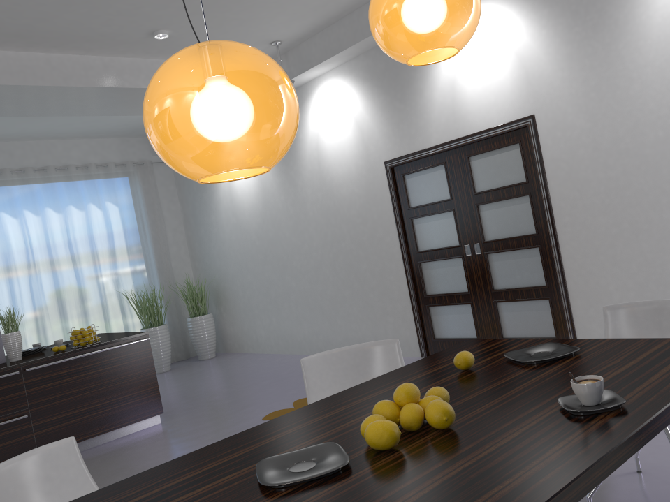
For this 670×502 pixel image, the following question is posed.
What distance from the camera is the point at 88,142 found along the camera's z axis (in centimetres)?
906

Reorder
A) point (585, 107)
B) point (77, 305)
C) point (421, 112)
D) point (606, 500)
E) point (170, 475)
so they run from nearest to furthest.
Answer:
point (170, 475) → point (606, 500) → point (585, 107) → point (421, 112) → point (77, 305)

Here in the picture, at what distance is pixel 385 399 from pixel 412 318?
439 cm

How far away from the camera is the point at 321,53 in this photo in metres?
6.41

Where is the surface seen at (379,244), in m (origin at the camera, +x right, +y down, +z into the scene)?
(0.47, -0.08, 6.63)

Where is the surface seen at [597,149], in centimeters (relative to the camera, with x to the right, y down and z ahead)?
(200, -78, 470)

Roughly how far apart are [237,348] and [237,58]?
818 centimetres

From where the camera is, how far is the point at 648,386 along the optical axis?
169 centimetres

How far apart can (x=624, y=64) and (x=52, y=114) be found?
17.8 ft

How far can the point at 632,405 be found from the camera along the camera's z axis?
1.56 metres

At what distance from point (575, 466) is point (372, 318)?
5619 mm

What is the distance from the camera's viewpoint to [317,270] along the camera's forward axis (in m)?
7.49

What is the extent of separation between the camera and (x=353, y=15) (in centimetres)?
598

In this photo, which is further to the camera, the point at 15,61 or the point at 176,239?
the point at 176,239

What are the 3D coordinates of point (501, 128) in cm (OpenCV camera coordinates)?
(143, -105, 528)

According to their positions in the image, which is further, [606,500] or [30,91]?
[30,91]

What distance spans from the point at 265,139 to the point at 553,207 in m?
4.18

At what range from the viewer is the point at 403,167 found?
6229 millimetres

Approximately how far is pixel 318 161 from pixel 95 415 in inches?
141

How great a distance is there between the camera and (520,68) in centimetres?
507

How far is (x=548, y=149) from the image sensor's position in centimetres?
500

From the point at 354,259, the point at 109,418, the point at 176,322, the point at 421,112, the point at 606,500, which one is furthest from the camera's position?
the point at 176,322

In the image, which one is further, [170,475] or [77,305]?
[77,305]
